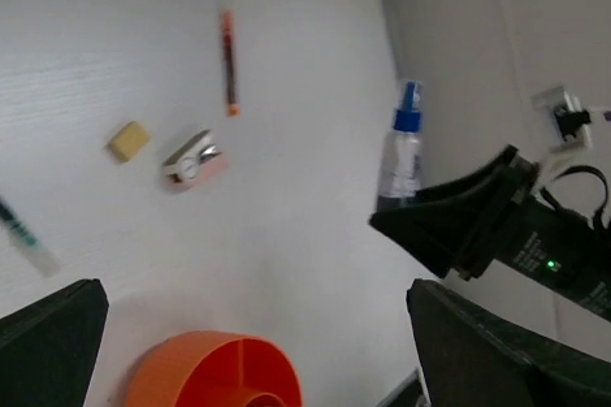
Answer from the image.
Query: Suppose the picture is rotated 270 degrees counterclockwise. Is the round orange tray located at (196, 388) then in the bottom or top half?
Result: top
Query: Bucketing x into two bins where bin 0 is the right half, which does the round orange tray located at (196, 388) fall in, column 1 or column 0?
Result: column 1
